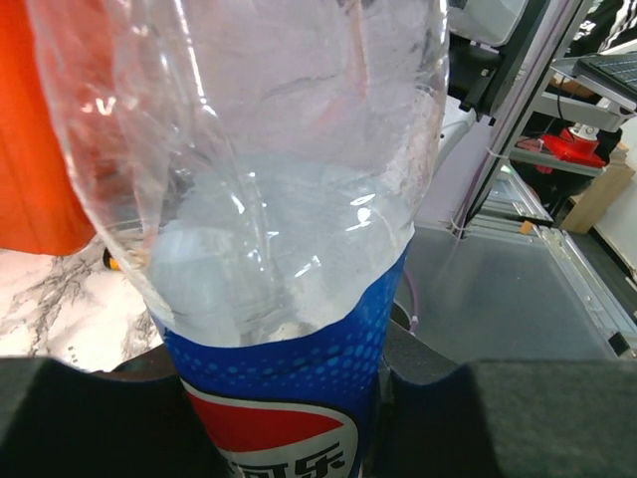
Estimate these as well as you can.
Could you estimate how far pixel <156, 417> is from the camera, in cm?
5.1
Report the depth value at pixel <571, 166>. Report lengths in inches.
47.2
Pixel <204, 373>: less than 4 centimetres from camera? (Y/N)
N
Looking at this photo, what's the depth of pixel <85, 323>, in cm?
48.6
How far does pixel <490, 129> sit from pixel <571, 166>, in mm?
702
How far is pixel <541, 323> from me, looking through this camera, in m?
0.658
